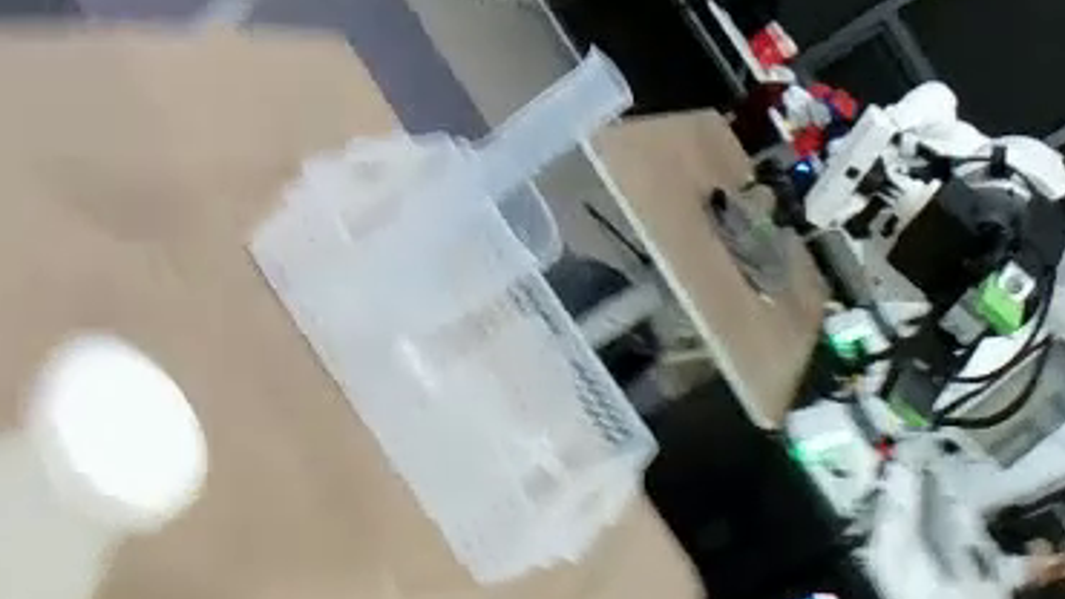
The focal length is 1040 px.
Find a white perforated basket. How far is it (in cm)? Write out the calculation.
Location: (381, 321)
Edge pixels: (331, 157), (585, 548)
Size in pixels = √((585 − 331)² + (548 − 157)²) = 466 px
True size ≈ 29.9 cm
Depth = focal length × true size ÷ size in pixels = 1040 × 29.9 ÷ 466 = 66.7 cm
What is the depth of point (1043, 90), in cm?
429.4
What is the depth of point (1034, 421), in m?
2.70
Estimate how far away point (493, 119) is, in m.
3.62
